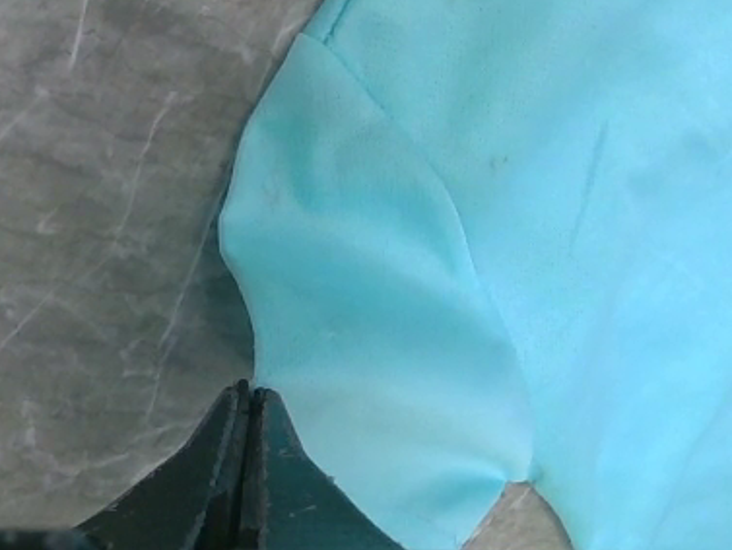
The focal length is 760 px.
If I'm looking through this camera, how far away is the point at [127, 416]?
approximately 21.8 cm
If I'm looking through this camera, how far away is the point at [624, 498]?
approximately 33.8 cm
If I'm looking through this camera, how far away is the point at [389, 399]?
approximately 23.4 cm
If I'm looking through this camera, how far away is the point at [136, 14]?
approximately 17.7 cm
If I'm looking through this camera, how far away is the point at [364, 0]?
approximately 20.0 cm
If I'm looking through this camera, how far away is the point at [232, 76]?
approximately 19.3 cm
